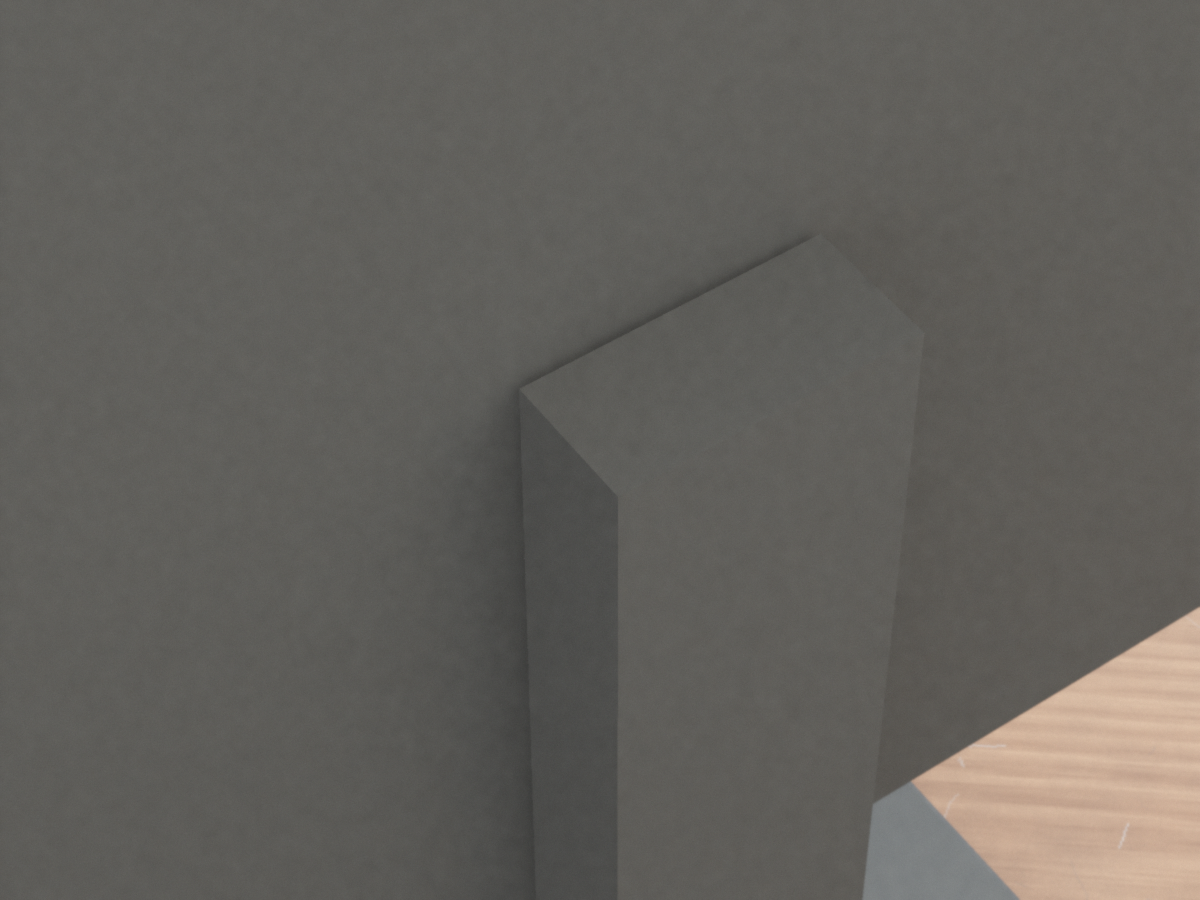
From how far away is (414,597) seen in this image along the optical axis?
0.482m

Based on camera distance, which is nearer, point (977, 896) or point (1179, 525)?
point (1179, 525)

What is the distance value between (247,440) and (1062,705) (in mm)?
377

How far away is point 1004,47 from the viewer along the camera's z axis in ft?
1.579

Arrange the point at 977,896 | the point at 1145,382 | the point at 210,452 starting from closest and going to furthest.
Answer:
the point at 210,452 → the point at 1145,382 → the point at 977,896

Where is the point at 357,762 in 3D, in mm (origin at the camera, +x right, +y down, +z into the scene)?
(-38, 49, 503)

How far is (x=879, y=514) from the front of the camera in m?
0.495

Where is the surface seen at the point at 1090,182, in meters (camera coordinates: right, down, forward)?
(0.080, -0.044, 0.521)

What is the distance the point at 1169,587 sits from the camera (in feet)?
2.101

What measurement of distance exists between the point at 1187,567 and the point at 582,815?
0.172 metres

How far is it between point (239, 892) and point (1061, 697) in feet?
1.030

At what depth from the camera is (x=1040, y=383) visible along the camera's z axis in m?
0.555

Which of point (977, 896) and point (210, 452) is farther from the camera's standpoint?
point (977, 896)

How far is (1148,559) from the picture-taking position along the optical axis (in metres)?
0.626

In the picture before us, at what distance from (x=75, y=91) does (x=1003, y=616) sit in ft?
0.918

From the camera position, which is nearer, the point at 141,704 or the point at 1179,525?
the point at 141,704

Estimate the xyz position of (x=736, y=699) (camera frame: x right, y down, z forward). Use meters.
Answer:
(0.022, 0.040, 0.506)

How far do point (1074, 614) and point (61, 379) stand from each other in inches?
10.82

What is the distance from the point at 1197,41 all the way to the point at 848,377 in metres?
0.095

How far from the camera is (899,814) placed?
737 millimetres

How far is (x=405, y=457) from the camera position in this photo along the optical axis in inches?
18.03

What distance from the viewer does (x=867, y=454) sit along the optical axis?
0.481 metres

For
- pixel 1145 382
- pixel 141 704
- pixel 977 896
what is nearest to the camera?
pixel 141 704
